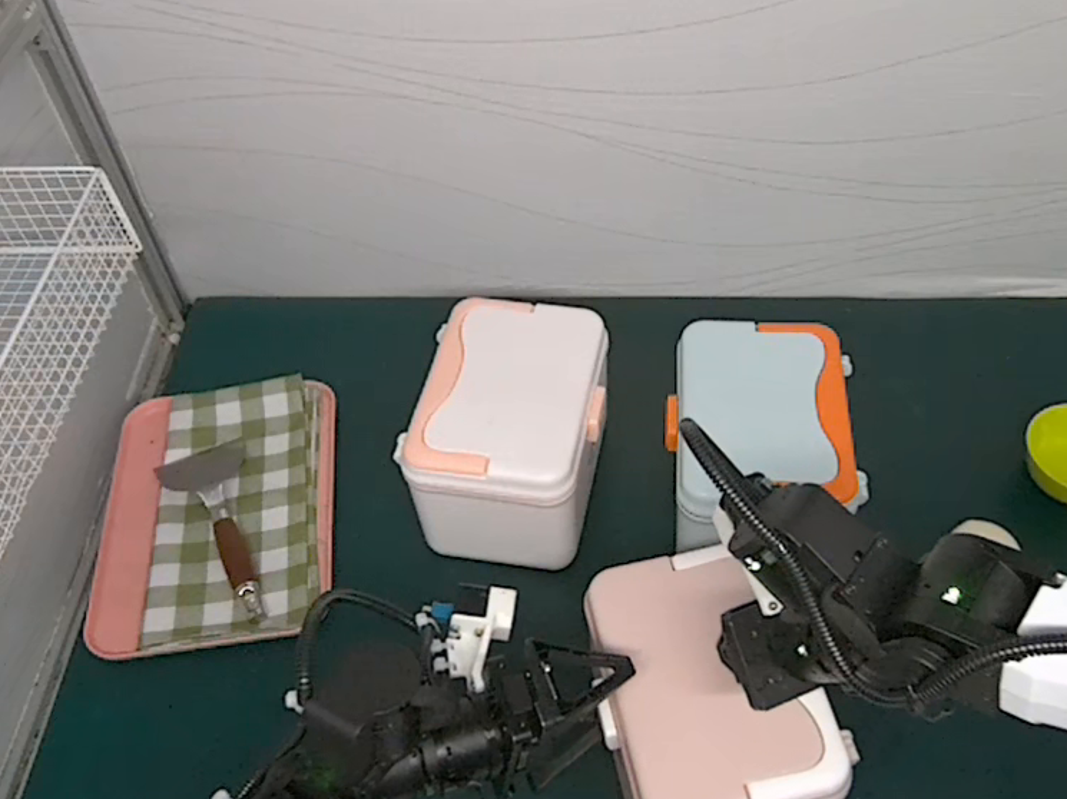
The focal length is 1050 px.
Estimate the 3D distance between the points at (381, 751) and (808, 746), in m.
0.300
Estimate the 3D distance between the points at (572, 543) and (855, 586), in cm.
45.1
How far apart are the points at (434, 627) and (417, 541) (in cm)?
24.4
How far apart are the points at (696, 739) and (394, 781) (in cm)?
21.2
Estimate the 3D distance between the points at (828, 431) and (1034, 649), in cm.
44.5
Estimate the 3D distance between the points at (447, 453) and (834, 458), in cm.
33.9
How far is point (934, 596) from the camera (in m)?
0.545
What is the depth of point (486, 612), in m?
0.783
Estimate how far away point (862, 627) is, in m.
0.573
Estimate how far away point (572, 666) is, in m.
0.738
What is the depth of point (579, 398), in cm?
95.0
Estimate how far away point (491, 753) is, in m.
0.716
